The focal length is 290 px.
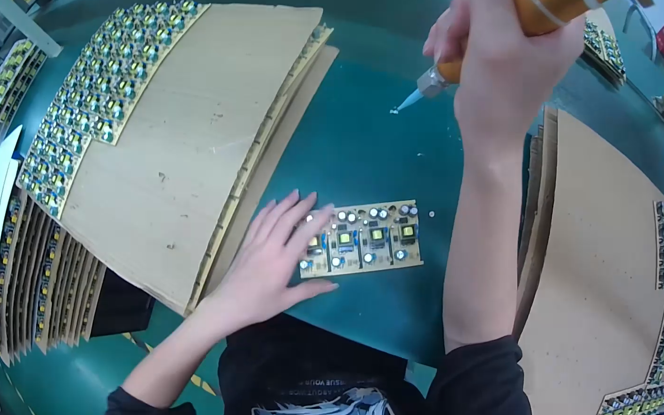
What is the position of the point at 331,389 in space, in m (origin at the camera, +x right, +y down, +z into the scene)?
(0.001, 0.268, 0.370)

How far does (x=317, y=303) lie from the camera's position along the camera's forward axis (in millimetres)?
317

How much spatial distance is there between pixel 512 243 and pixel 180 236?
0.31 meters

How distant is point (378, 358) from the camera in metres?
0.40

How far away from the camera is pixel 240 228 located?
32.8 cm

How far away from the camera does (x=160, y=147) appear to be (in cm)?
30.7

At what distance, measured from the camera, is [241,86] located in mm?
315

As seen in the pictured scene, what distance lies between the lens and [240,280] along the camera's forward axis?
0.27 metres

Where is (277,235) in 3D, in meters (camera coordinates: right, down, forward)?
(-0.056, 0.029, 0.293)

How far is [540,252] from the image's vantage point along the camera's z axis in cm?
26.8

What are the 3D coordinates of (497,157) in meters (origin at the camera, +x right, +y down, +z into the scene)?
(0.084, -0.027, 0.129)

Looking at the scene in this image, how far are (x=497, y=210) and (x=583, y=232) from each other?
212 mm

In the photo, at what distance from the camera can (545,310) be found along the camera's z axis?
0.23m

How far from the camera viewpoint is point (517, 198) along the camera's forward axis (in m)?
0.15
